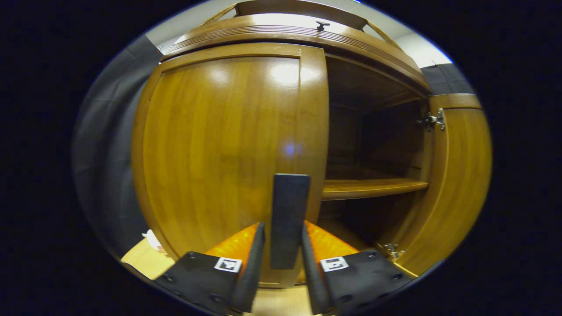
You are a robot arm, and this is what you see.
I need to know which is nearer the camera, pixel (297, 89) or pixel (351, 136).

pixel (297, 89)

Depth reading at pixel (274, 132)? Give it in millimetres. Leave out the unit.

148

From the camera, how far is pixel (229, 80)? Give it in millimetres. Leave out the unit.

133

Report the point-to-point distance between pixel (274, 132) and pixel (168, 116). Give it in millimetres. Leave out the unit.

142

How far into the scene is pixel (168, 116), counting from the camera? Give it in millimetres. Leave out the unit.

129

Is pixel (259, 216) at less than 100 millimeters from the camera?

no

